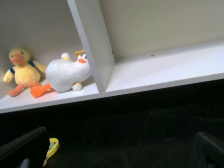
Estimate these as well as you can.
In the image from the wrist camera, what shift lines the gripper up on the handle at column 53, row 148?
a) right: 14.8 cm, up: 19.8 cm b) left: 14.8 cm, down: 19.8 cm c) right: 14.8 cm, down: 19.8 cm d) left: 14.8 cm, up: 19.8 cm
b
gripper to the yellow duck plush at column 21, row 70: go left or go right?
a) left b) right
a
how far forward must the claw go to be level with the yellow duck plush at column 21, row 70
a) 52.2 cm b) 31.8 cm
b
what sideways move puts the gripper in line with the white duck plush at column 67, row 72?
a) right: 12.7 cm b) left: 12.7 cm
b
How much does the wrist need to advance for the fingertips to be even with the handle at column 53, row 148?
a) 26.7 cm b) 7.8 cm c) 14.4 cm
c
